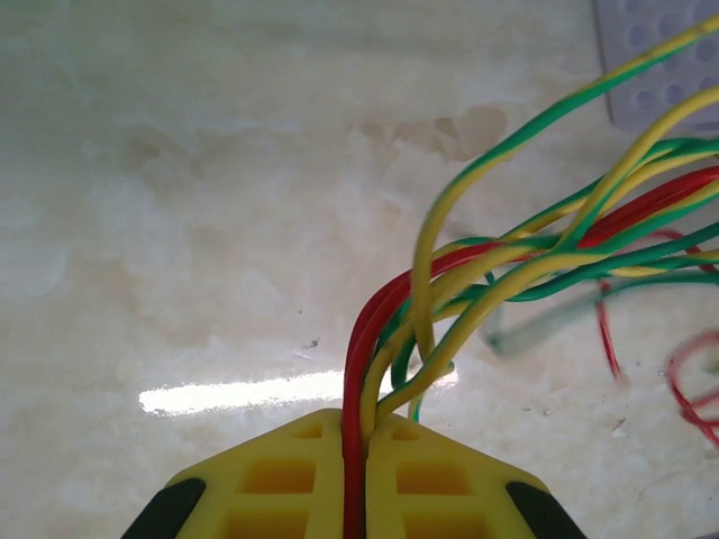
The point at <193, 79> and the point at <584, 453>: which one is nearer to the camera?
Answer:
point at <193, 79>
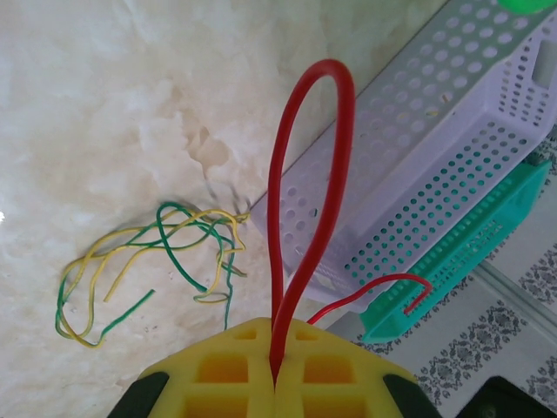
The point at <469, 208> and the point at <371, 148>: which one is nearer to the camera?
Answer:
point at <371, 148>
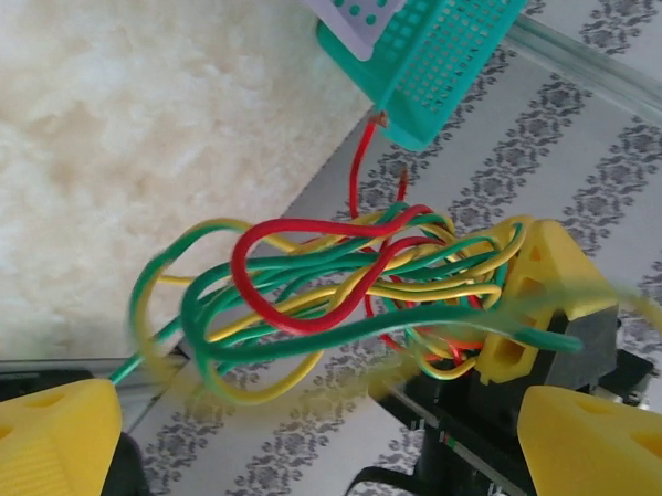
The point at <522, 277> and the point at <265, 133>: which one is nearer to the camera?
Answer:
point at <522, 277>
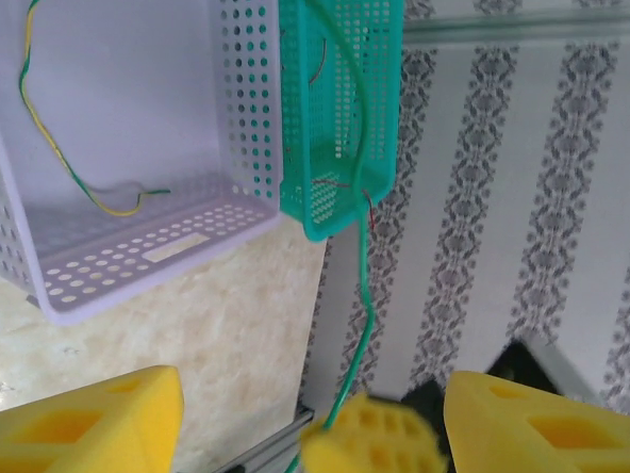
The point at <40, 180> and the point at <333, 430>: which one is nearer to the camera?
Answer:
point at <333, 430>
